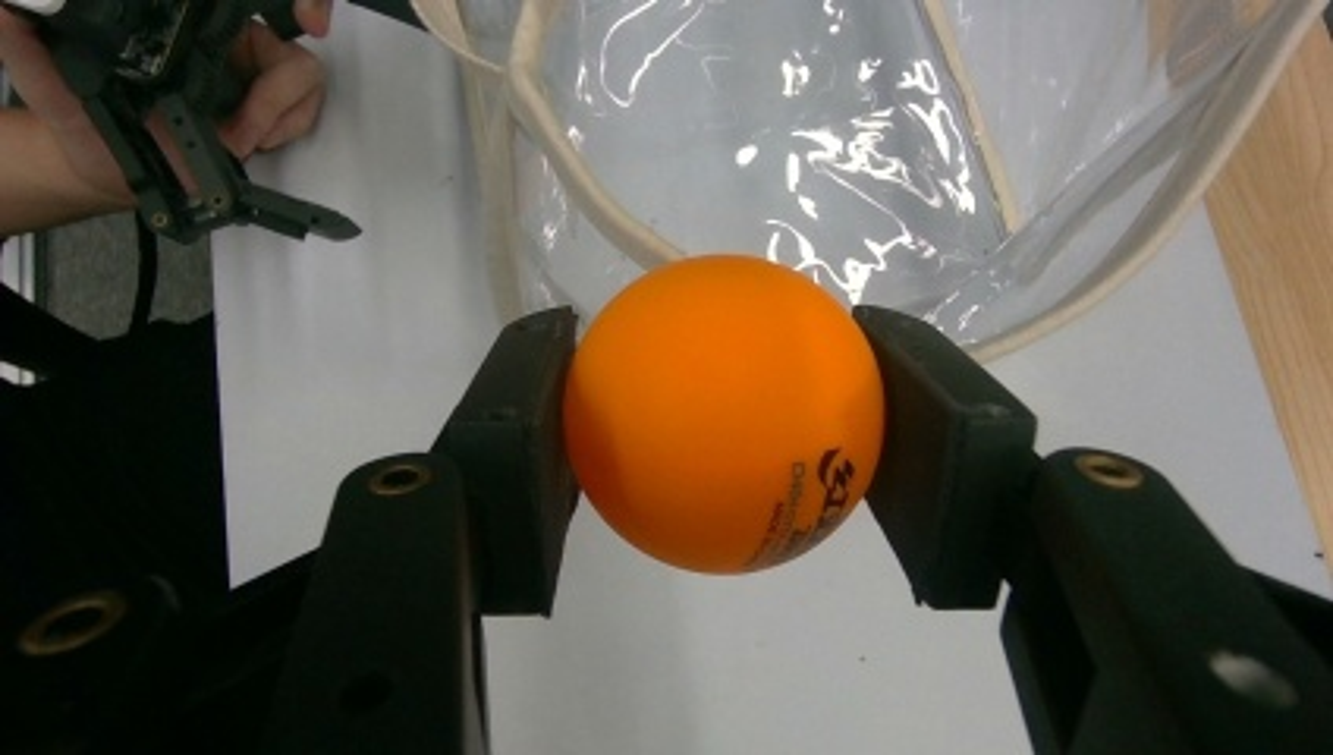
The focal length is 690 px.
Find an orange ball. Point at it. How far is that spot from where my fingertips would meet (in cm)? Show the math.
Where the fingertips would meet: at (719, 417), depth ≈ 11.2 cm
Orange ball: at (724, 413), depth ≈ 8.3 cm
Forward = object depth - fingertip depth = 8.3 - 11.2 = -2.9 cm
Right of the fingertips ≈ -0.2 cm
Down from the fingertips ≈ -0.2 cm
Distance = sqrt(forward^2 + right^2 + down^2) = sqrt((-2.9)^2 + (-0.2)^2 + (-0.2)^2) = 2.9 cm
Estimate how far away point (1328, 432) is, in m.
0.313
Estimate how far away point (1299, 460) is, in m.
0.311
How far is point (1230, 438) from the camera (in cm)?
30.5
